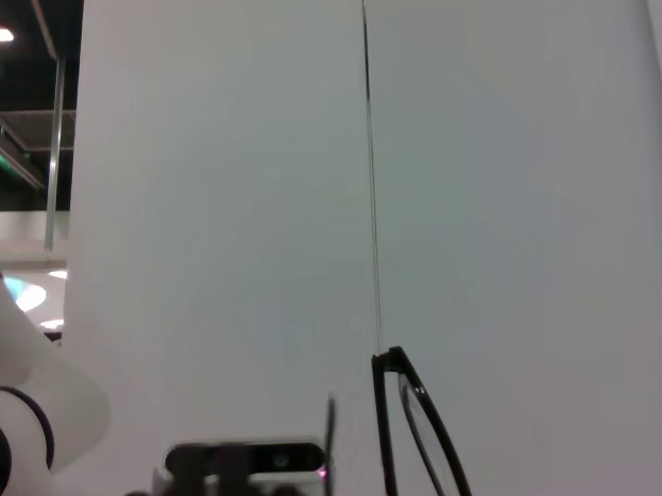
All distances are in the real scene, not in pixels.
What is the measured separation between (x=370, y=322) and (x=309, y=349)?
0.077 m

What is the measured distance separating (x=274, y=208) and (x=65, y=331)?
0.923 ft

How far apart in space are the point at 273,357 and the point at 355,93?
0.343m

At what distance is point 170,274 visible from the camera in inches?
30.24

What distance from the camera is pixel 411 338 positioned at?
0.745 metres

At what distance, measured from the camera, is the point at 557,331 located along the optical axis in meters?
0.744

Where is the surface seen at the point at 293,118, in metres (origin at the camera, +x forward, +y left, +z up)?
(0.808, 0.047, 0.163)

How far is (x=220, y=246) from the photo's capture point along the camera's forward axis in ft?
2.539

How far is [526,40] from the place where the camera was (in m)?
0.822

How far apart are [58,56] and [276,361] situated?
2561 mm

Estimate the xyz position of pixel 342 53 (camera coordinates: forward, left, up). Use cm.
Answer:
(82.6, -1.5, 24.9)

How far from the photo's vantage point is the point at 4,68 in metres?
2.947

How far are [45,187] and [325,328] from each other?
284.3 centimetres

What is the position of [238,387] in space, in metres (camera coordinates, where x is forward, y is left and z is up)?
(0.737, 0.105, -0.159)

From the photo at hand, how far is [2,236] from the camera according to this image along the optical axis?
9.959ft

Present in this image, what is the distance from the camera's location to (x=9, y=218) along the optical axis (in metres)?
3.065

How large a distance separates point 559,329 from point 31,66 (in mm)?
2880

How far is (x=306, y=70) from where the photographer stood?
82.2 centimetres
